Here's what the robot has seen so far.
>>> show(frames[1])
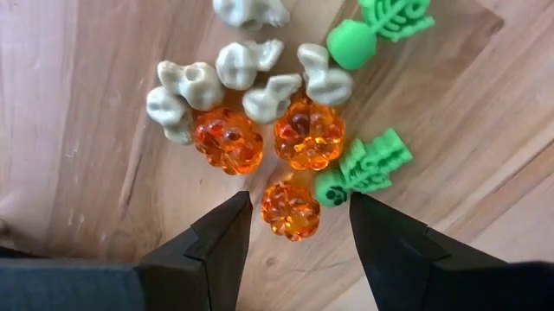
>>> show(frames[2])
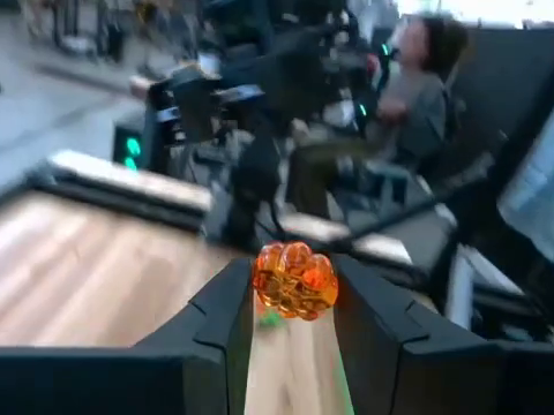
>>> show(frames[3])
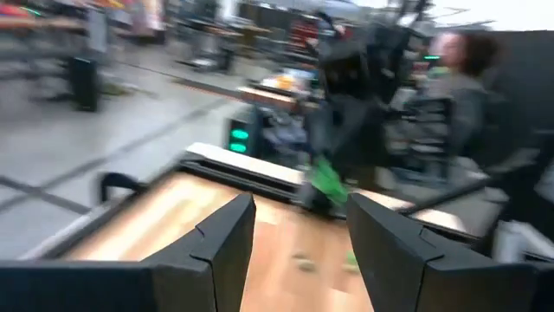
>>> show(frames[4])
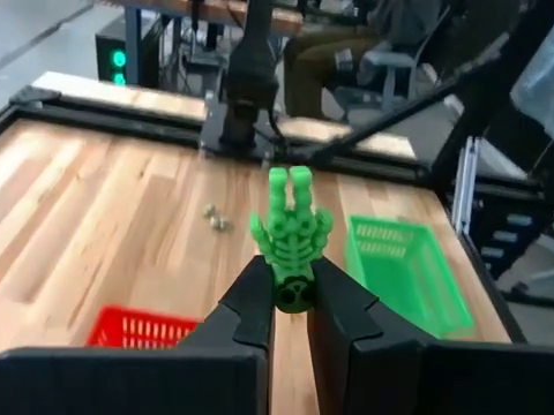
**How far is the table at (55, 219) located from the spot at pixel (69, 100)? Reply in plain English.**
The distance from the table at (55, 219) to the spot at pixel (69, 100) is 11.1 inches.

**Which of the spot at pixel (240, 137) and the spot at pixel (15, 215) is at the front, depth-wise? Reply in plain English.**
From the camera's viewpoint, the closer of the spot at pixel (240, 137) and the spot at pixel (15, 215) is the spot at pixel (15, 215).

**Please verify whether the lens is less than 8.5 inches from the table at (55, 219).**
No.

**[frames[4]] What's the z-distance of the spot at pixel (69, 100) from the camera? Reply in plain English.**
The depth of the spot at pixel (69, 100) is 24.7 inches.

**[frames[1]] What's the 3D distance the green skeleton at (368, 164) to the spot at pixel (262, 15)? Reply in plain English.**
The real-world distance between the green skeleton at (368, 164) and the spot at pixel (262, 15) is approximately 2.3 inches.

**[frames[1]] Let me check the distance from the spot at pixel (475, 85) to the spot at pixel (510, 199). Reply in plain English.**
Between the spot at pixel (475, 85) and the spot at pixel (510, 199), the distance is 2.2 inches.

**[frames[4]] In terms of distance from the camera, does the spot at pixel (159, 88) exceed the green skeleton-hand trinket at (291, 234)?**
Yes.

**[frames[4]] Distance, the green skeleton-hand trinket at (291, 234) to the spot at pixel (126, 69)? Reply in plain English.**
The Euclidean distance from the green skeleton-hand trinket at (291, 234) to the spot at pixel (126, 69) measures 72.8 inches.

